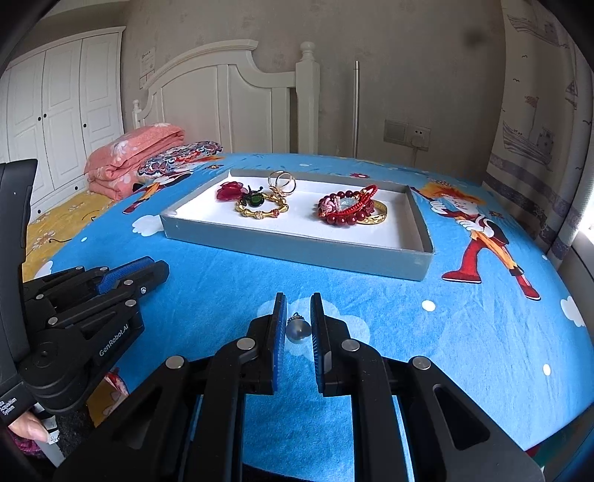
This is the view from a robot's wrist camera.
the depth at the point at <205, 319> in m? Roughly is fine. 0.16
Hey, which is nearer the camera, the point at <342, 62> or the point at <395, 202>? point at <395, 202>
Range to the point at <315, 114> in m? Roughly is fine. 0.78
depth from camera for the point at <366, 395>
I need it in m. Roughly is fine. 0.05
